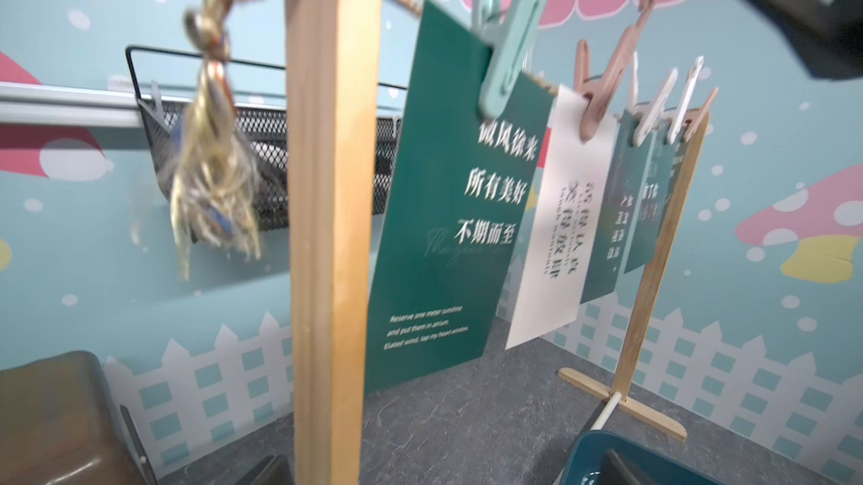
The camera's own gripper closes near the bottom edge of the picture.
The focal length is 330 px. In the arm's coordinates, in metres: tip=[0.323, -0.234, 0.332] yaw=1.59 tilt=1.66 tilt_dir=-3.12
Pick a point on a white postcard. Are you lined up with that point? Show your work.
White postcard: pixel (553, 220)
Spot straight below the gripper: below the picture
Error right in the picture ≈ 0.073 m
Error up in the picture ≈ 0.154 m
Picture right, in the arm's axes = (cos(yaw), sin(yaw)) = (cos(1.59), sin(1.59)) = (-0.019, 1.000)
Picture up, in the arm's axes = (-sin(yaw), cos(yaw)) = (-1.000, -0.019)
Move = error right × picture right + error up × picture up = 0.073 × (-0.019, 1.000) + 0.154 × (-1.000, -0.019) = (-0.155, 0.070) m
Target = tip + move = (0.323, -0.234) + (-0.155, 0.070) = (0.168, -0.164) m
Length of the move = √((-0.155)² + 0.070²) = 0.170 m
Lined up (within 0.02 m)? 0.170 ≥ 0.02, so no
